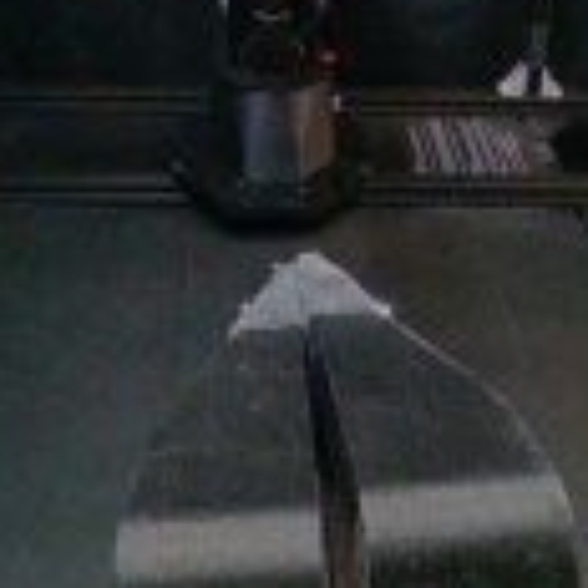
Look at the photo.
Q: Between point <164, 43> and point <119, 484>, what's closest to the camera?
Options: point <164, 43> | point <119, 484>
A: point <119, 484>
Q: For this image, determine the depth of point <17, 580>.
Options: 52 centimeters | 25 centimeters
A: 52 centimeters
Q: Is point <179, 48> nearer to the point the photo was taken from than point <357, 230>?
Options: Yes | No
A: No
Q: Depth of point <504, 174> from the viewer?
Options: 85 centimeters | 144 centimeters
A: 85 centimeters
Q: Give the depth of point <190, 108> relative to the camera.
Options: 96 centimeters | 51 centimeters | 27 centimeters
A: 96 centimeters
